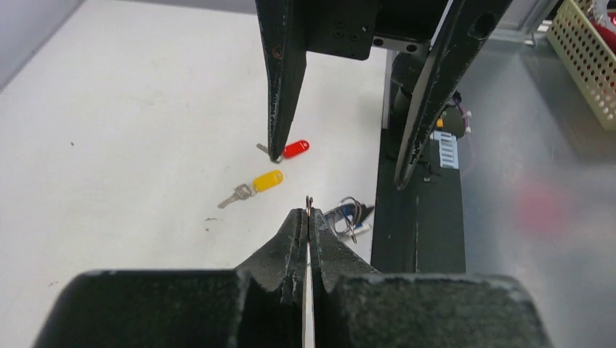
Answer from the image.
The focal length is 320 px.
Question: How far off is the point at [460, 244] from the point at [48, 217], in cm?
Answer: Looks like 56.6 centimeters.

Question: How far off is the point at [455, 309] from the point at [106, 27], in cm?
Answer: Looks like 82.2 centimeters.

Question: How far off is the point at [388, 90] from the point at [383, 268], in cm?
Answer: Looks like 32.0 centimeters.

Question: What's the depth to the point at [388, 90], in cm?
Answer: 56.6 centimeters from the camera.

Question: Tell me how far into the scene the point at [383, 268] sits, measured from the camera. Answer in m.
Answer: 0.406 meters, roughly.

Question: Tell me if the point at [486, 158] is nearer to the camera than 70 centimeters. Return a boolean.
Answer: true

